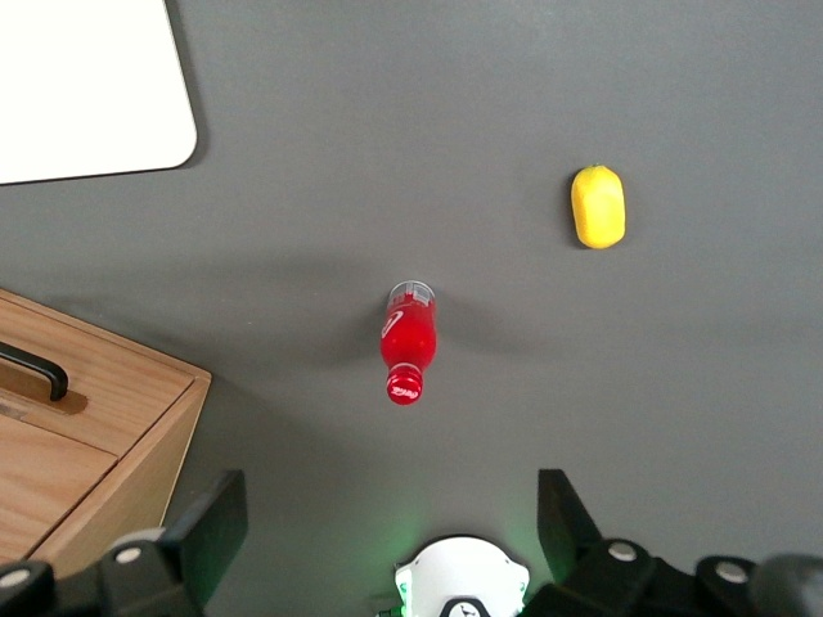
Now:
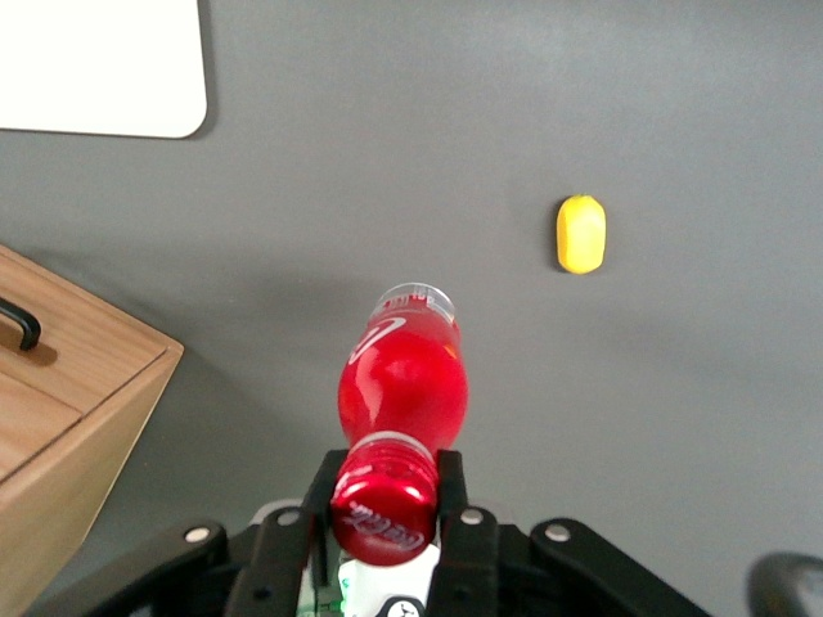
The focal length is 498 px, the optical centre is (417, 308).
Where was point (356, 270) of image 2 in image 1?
[370, 275]
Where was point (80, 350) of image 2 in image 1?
[109, 392]
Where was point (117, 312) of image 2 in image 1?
[141, 349]
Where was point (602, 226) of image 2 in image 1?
[620, 195]
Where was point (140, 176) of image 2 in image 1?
[143, 211]
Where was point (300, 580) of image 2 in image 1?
on the gripper
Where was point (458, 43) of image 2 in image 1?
[442, 24]
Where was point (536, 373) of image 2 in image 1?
[570, 355]
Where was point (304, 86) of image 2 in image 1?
[290, 95]
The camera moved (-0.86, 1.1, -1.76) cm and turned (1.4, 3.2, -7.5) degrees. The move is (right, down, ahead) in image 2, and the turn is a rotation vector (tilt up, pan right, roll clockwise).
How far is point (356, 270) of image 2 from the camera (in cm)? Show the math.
In image 1: (370, 275)
Lens distortion: small
With the camera's turn undone = (370, 275) rotated by (-1.4, -3.2, 7.5) degrees = (346, 279)
Parallax in x = 346 - 356 = -10 px
Pixels from centre = 346 - 417 = -71 px
Depth = (focal length × move right - pixels from centre × move ahead) / parallax = (498 × (-0.86) - (-71) × (-1.76)) / (-10) = (-428.28 - 124.96) / (-10) = -553.24 / (-10) = 55.3 cm
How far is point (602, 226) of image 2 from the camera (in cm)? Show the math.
In image 1: (620, 195)
Lens distortion: small
With the camera's turn undone = (620, 195) rotated by (-1.4, -3.2, 7.5) degrees = (599, 235)
Parallax in y = 235 - 226 = 9 px, too small to triangulate
Estimated depth ≈ 49.6 cm
